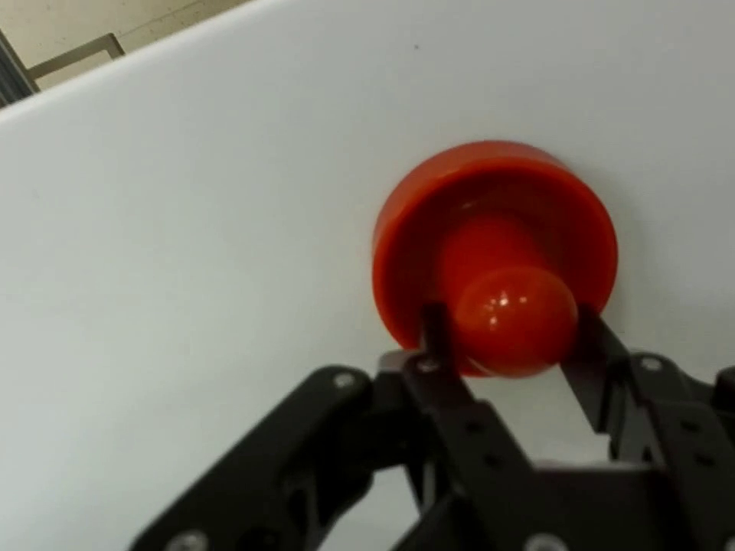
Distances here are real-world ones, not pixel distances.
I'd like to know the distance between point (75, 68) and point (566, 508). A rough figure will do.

Best guess: 71 cm.

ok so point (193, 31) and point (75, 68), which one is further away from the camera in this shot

Point (75, 68) is deeper.

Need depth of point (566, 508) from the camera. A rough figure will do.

The depth is 8 cm.

